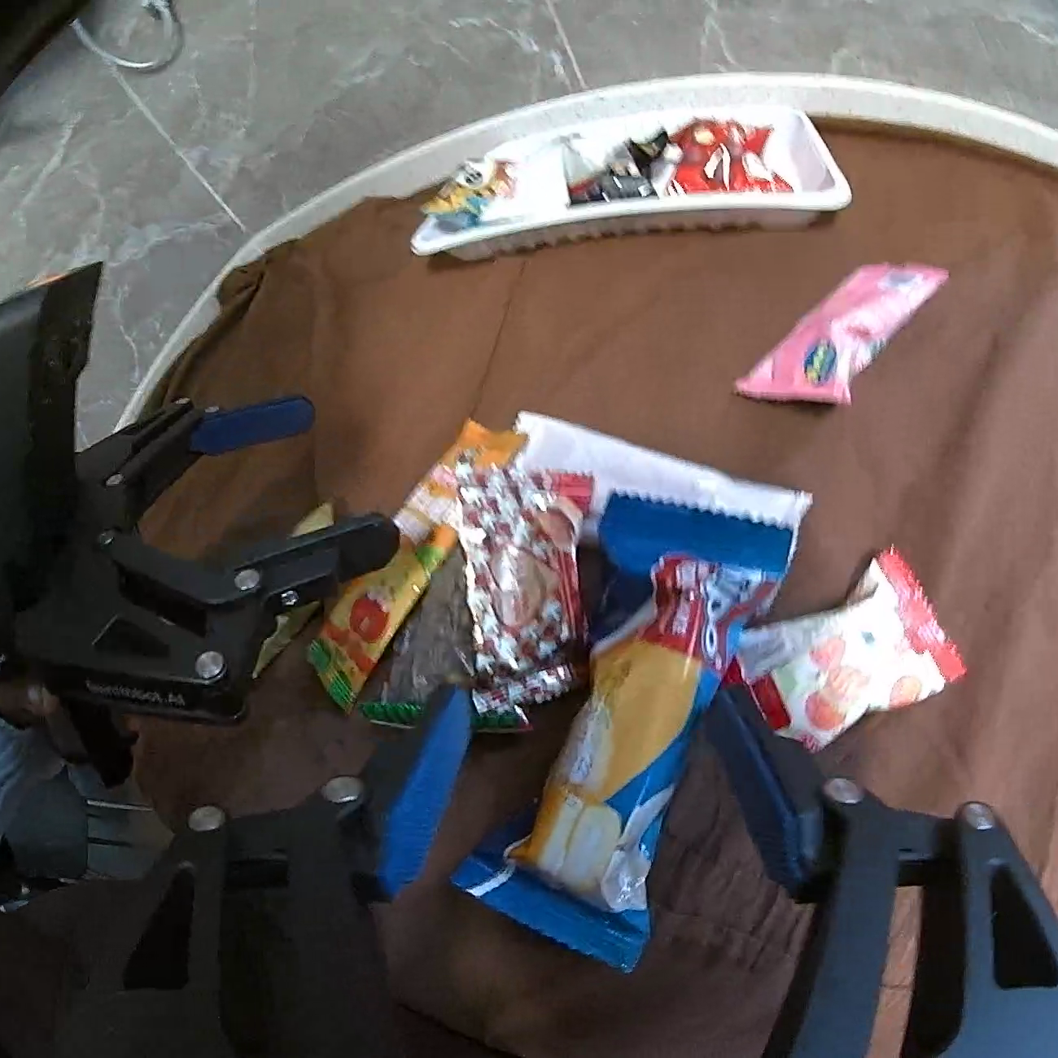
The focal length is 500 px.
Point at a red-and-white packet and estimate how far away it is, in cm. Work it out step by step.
Location: (543, 585)
Edges: (467, 596), (580, 600)
Apparent size = √((580 − 467)² + (600 − 596)²) = 113 px
True size ≈ 3.4 cm
Depth = focal length × true size / apparent size = 500 × 3.4 / 113 = 15.0 cm
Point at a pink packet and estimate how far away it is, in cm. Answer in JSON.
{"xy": [845, 332], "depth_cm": 15.9}
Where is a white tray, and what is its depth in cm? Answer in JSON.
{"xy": [502, 237], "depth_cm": 25.7}
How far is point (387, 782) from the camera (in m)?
0.078
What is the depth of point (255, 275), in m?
0.402
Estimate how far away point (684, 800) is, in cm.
14.1
